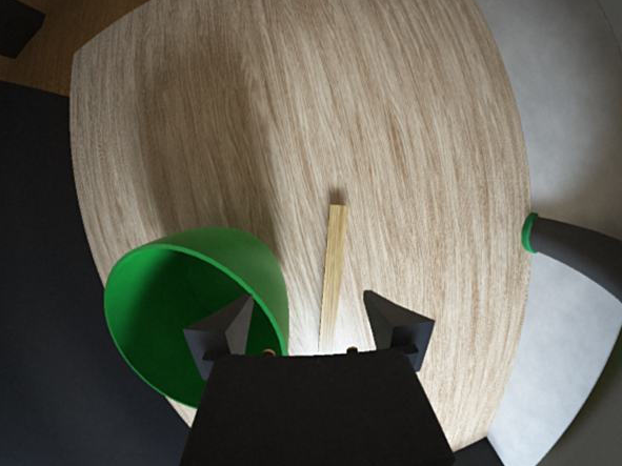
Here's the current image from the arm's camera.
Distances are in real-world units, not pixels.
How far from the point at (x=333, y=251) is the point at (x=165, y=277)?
About 26.0 centimeters.
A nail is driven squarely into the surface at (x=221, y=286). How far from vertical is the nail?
About 0°.
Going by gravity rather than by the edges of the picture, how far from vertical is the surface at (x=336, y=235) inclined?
About 90°.
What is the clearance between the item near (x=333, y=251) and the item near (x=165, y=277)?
About 6.1 centimeters.
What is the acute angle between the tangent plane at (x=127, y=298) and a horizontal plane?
About 88°.
